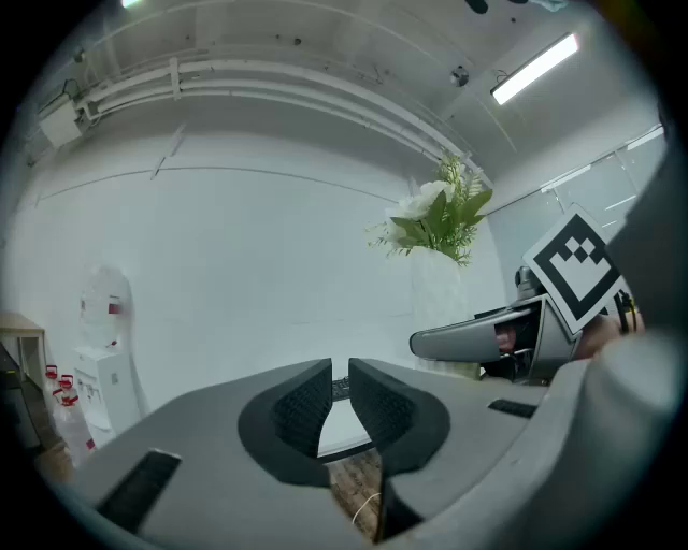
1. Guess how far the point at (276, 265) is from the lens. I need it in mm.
1051 millimetres
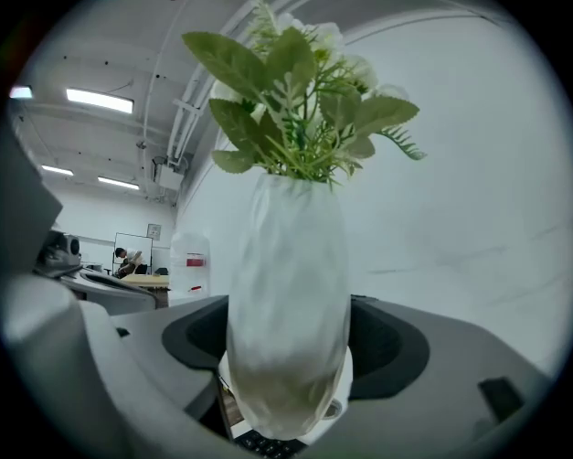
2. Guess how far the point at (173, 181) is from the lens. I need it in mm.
3048 millimetres
